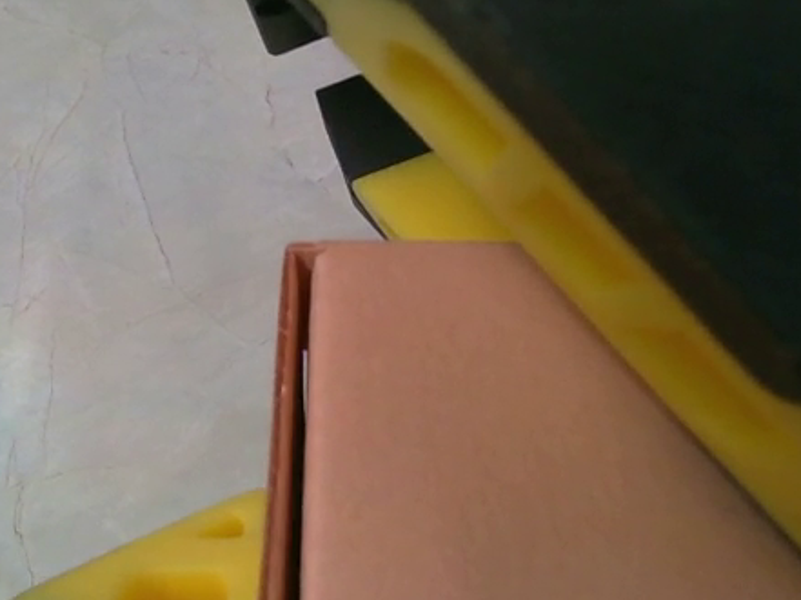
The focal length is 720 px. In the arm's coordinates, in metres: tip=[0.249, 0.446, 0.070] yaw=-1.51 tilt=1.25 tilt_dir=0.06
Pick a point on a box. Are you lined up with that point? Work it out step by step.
Box: pixel (494, 520)
Going straight down, the gripper lands at: (309, 530)
Offset right in the image ≈ 0.012 m
Offset up in the image ≈ -0.020 m
Image right, in the arm's axes = (cos(yaw), sin(yaw)) = (cos(-1.51), sin(-1.51)) = (0.061, -0.998)
Image up, in the arm's axes = (-sin(yaw), cos(yaw)) = (0.998, 0.061)
Move = offset right * image right + offset up * image up = 0.012 * (0.061, -0.998) + (-0.020) * (0.998, 0.061) = (-0.019, -0.013) m
Goal = tip + move = (0.249, 0.446) + (-0.019, -0.013) = (0.230, 0.433) m
Length of the move = sqrt((-0.019)^2 + (-0.013)^2) = 0.023 m
Lined up (within 0.02 m)? 0.023 >= 0.02, so no
